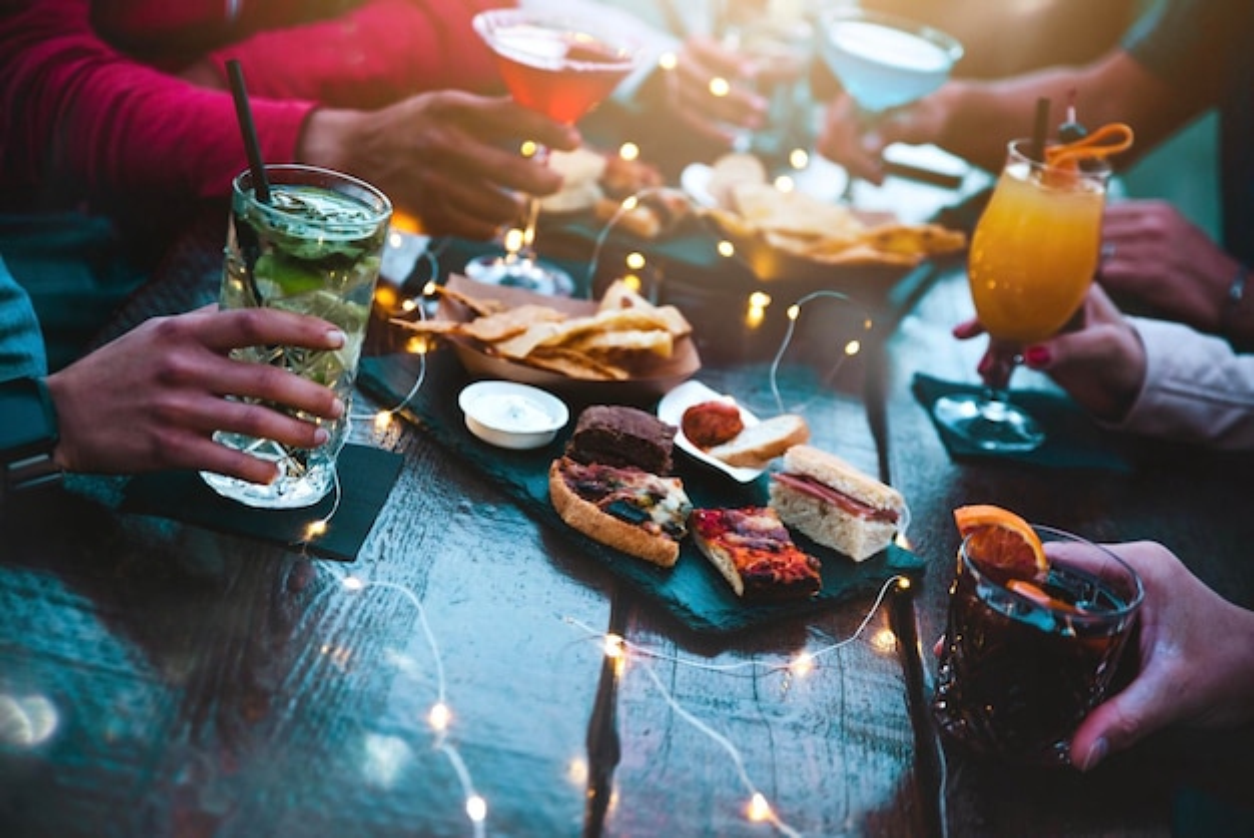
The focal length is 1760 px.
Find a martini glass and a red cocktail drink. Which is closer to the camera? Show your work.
Martini glass: at (559, 95), depth ≈ 110.7 cm
Red cocktail drink: at (1032, 650), depth ≈ 74.9 cm
Compare the depths: 74.9 < 110.7
Answer: red cocktail drink
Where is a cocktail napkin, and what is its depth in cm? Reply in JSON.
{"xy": [279, 524], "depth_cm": 80.5}
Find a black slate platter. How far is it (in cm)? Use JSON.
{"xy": [648, 580], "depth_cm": 81.8}
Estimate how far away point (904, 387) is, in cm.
109.5
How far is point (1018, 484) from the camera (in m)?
1.00
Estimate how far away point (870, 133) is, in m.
1.40
